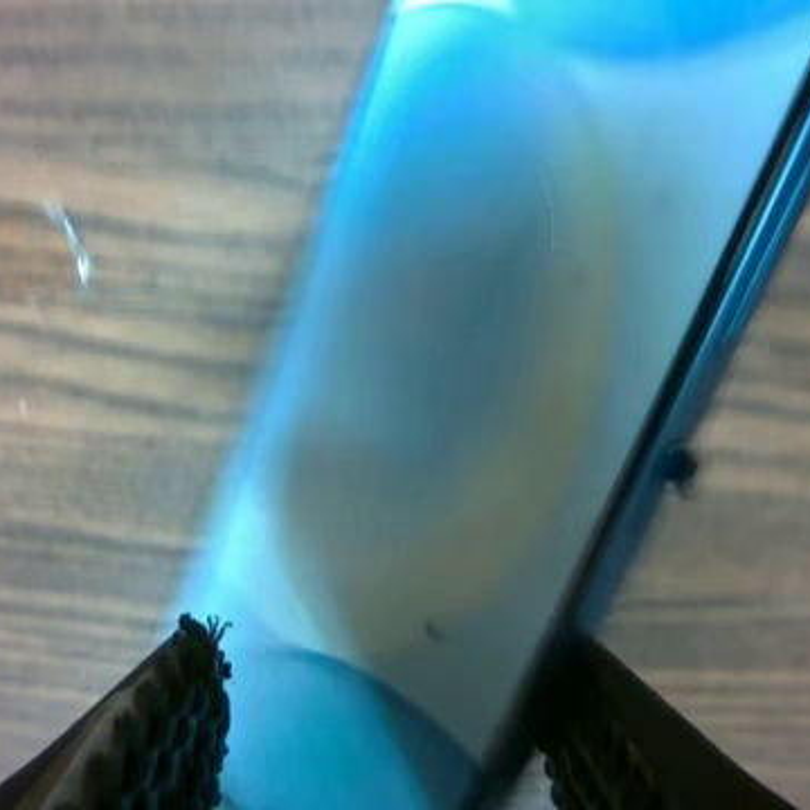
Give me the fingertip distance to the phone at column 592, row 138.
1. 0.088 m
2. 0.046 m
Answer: 1
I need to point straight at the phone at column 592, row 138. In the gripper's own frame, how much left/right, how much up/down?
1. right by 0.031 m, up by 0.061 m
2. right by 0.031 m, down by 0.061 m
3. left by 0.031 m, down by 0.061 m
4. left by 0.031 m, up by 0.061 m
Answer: 1
